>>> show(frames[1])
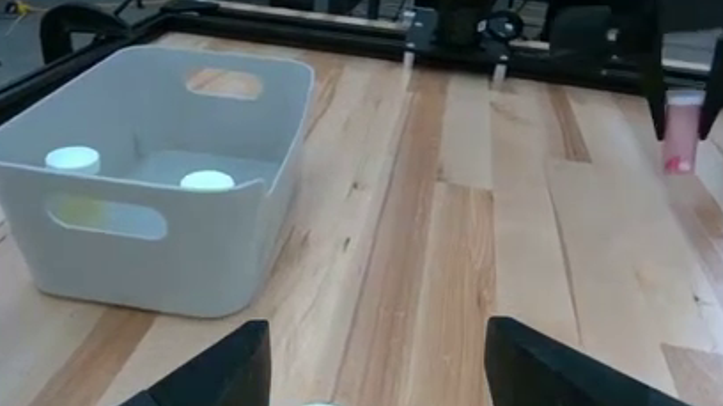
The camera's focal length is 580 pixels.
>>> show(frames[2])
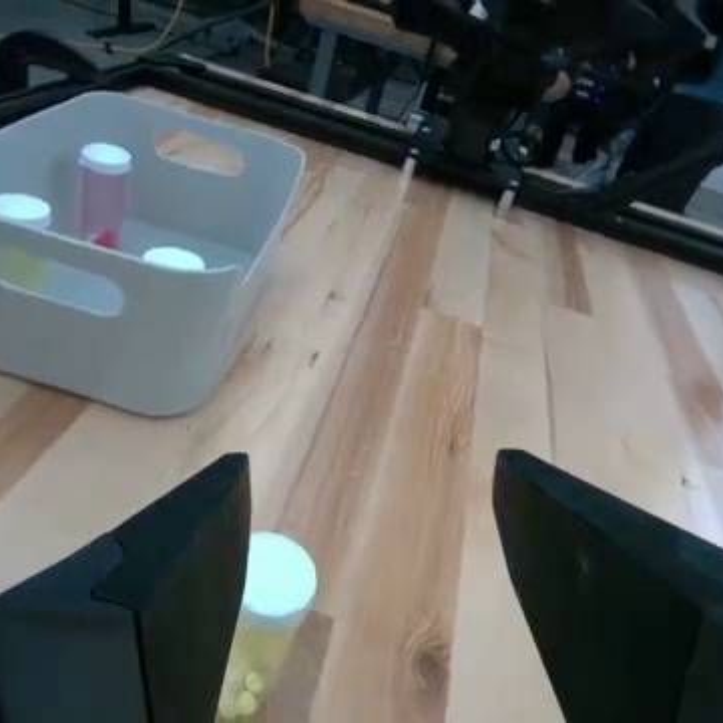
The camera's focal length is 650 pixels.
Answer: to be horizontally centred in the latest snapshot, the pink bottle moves right.
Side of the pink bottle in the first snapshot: right.
